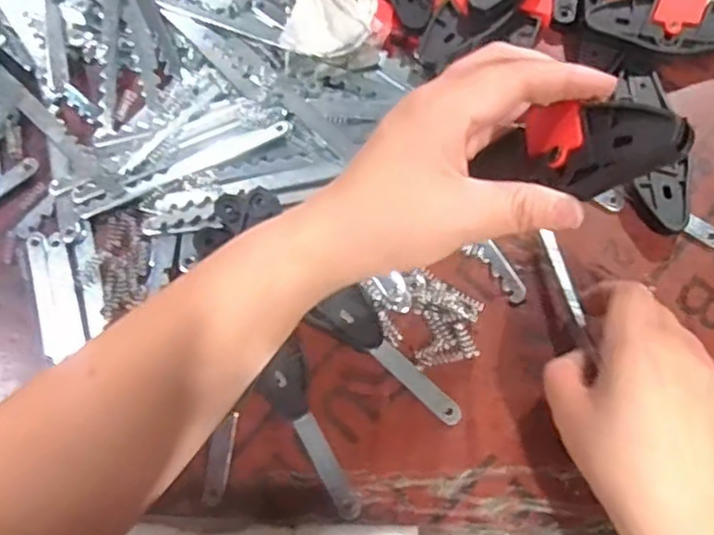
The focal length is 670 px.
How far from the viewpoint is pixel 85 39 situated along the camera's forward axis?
48.6 cm

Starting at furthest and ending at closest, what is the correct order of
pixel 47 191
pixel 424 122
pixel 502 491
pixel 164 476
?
1. pixel 47 191
2. pixel 502 491
3. pixel 164 476
4. pixel 424 122

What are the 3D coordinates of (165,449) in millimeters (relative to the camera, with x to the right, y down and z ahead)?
(-83, 79, 295)

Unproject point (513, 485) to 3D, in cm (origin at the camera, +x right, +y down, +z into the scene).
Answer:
(8.7, 12.1, 37.0)

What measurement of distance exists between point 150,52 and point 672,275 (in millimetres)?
376

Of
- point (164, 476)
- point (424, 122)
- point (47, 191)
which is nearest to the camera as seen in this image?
point (424, 122)

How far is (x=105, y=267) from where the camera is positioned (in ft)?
1.413

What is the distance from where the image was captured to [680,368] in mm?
314

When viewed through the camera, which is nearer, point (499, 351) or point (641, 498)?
point (641, 498)

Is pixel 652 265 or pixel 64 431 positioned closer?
pixel 64 431

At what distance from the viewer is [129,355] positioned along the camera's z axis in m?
0.283

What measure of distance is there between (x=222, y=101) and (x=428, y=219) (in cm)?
22.6

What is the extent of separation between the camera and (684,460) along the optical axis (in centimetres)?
30.3

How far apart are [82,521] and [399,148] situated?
205mm

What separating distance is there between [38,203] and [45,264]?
4.4 cm

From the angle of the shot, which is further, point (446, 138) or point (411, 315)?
point (411, 315)

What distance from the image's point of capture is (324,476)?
380 mm

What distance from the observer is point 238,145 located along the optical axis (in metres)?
0.438

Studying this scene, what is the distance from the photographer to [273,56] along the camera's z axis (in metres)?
0.465

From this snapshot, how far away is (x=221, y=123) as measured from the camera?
447 mm

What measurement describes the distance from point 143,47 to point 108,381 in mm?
284

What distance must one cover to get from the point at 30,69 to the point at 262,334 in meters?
0.313

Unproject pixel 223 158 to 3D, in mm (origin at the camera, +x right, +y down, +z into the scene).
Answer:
(-86, -70, 436)
